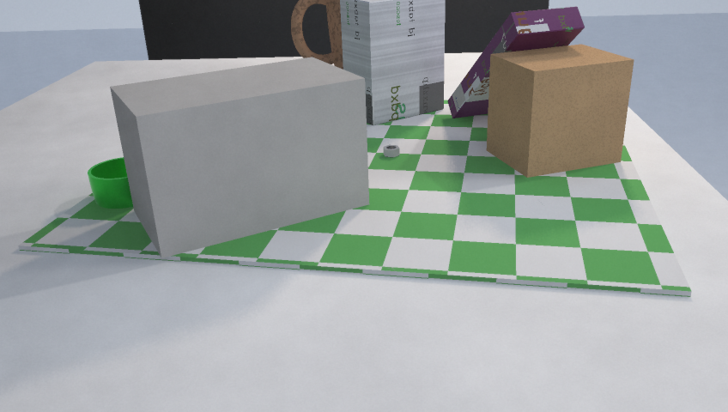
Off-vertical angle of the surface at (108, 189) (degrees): 1
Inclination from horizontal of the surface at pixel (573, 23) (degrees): 50
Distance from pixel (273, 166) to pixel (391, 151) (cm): 11.9
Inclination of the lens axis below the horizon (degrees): 24
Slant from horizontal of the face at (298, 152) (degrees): 90
